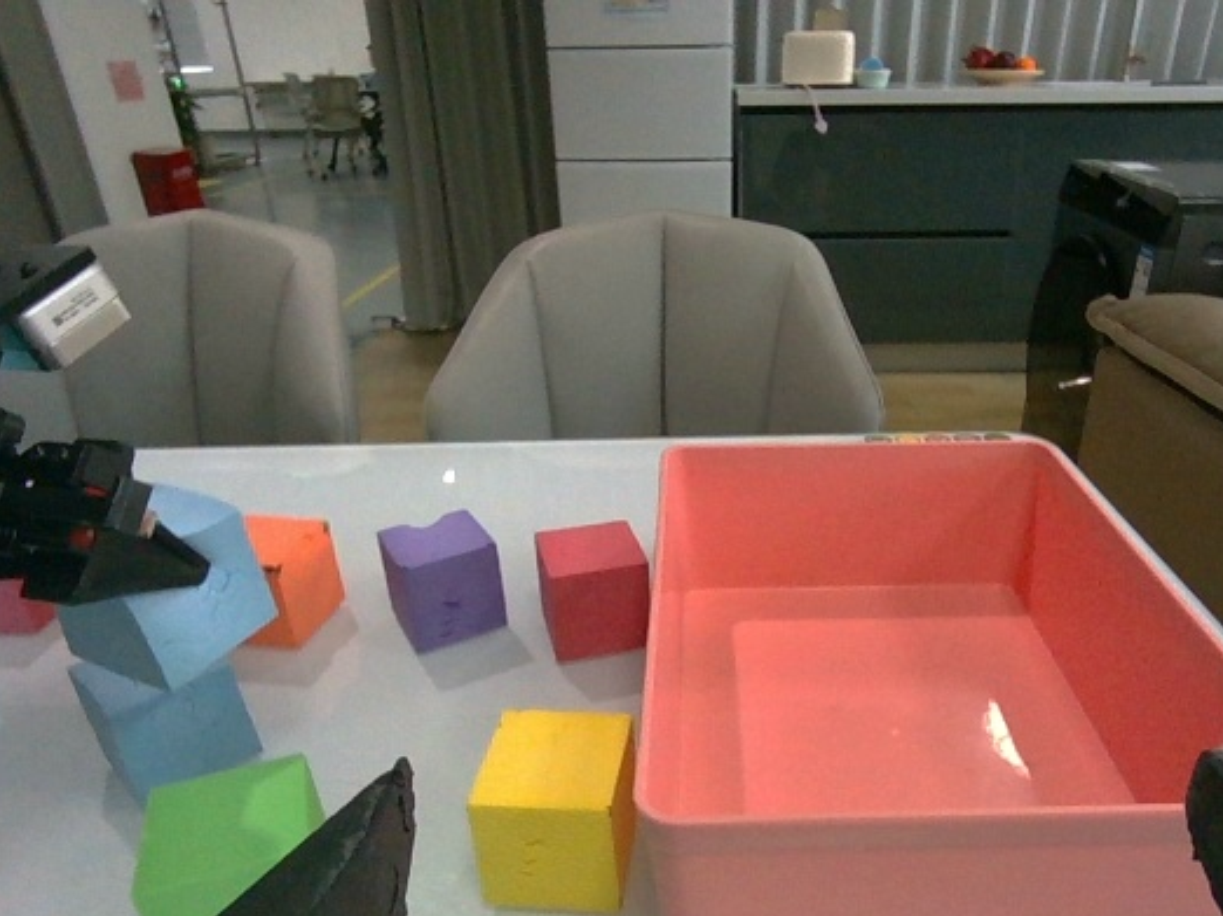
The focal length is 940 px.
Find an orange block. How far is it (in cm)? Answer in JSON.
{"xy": [294, 549], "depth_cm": 57.3}
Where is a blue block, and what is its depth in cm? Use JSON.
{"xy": [188, 732], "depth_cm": 45.8}
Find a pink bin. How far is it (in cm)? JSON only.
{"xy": [938, 701], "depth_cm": 52.9}
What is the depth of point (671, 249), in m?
1.00
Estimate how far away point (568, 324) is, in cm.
99.5
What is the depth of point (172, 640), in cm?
42.1
